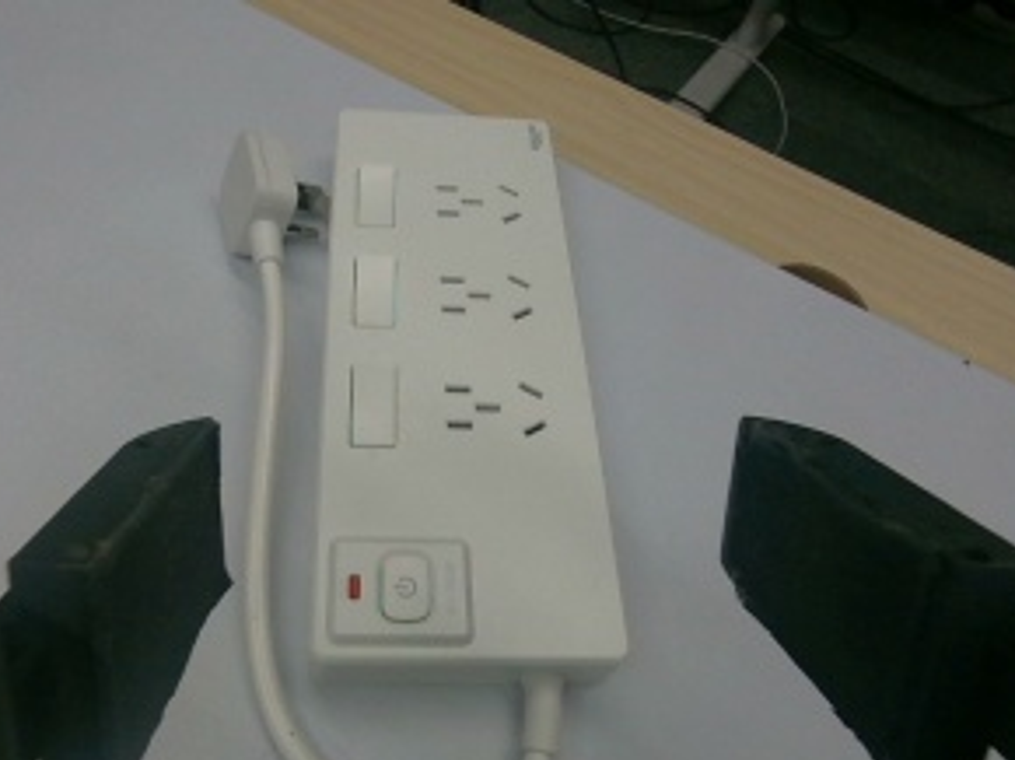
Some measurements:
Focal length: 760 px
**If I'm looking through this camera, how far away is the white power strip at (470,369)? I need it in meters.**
Approximately 0.241 m.

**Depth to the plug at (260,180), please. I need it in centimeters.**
Approximately 26.0 cm.

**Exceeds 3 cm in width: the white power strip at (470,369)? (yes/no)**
Yes.

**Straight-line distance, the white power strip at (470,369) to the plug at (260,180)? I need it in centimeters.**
Approximately 9.8 cm.

